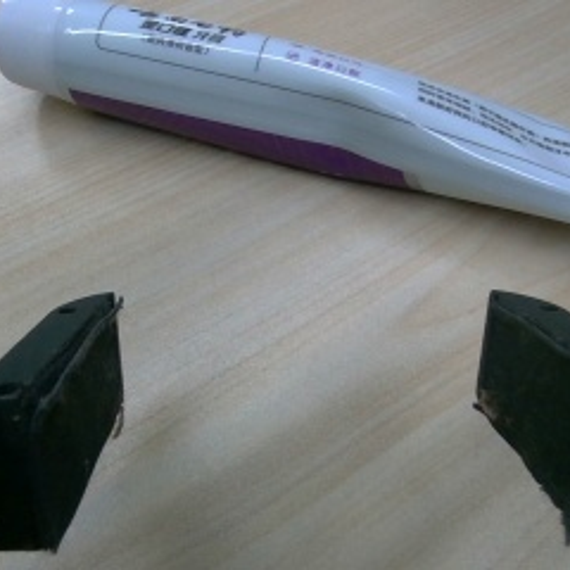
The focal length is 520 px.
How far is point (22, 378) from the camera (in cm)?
6.6
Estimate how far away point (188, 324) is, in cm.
13.3
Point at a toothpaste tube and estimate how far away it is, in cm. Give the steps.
Position in the image: (281, 100)
Endpoints: (348, 176), (375, 66)
Span in pixels = √((375 − 348)² + (176 − 66)²) = 113 px
True span ≈ 3.1 cm
Depth = focal length × true span / span in pixels = 520 × 3.1 / 113 = 14.3 cm
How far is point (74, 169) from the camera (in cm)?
15.4
